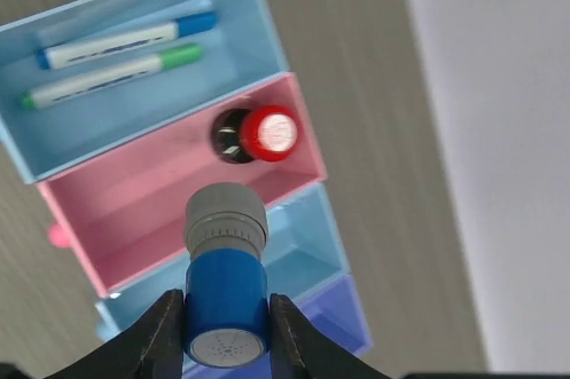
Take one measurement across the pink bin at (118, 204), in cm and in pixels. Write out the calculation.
Physical size ≈ 16.8 cm
Edges: (67, 242), (311, 126)
Size in the image = √((311 - 67)² + (242 - 126)²) = 270 px
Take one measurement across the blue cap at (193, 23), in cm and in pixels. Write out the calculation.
Physical size ≈ 2.9 cm
Edges: (177, 28), (216, 18)
Size in the image = √((216 - 177)² + (28 - 18)²) = 40 px
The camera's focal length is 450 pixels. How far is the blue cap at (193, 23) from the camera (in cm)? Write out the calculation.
Depth = focal length × physical size / size in the image = 450 × 2.9 / 40 = 32.6 cm
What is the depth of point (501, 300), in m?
0.496
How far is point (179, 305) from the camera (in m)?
0.127
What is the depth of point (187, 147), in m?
0.335
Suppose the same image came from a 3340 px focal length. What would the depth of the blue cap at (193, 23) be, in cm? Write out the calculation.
Depth = focal length × physical size / size in the image = 3340 × 2.9 / 40 = 242.2 cm
